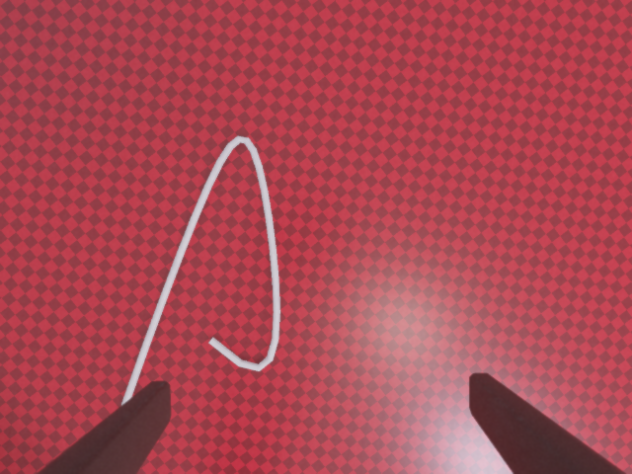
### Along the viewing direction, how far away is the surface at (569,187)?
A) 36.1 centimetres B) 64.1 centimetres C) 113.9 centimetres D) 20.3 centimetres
A)

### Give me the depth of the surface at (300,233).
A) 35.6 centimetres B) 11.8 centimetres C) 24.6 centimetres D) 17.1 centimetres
A)

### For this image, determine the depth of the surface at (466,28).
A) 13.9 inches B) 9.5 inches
A)

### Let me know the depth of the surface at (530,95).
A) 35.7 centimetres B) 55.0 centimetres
A)

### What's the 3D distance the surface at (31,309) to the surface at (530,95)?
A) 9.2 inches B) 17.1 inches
B)

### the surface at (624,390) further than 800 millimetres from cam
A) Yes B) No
B)

